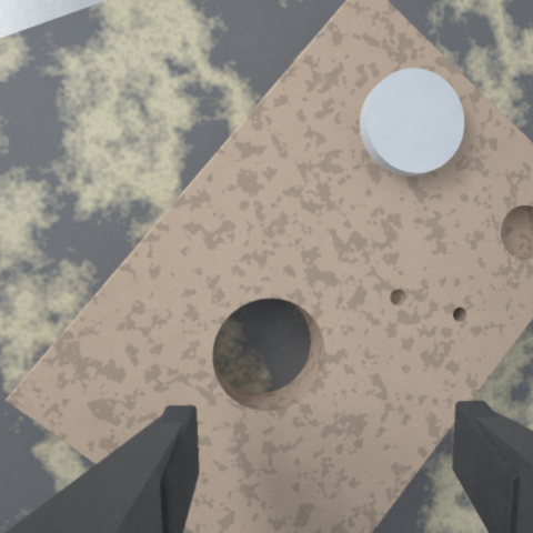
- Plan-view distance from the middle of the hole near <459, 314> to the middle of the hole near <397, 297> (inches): 0.8
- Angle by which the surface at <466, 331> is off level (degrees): 0
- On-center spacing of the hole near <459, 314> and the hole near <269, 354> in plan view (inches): 2.4
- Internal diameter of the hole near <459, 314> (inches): 0.2
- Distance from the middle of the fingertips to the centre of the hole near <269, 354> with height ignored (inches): 0.7
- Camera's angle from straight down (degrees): 8
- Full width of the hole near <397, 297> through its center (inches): 0.2
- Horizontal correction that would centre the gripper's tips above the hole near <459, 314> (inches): 2.2
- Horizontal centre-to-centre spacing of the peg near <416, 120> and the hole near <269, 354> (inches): 3.1
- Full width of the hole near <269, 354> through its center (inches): 1.3
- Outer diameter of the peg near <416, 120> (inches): 1.2
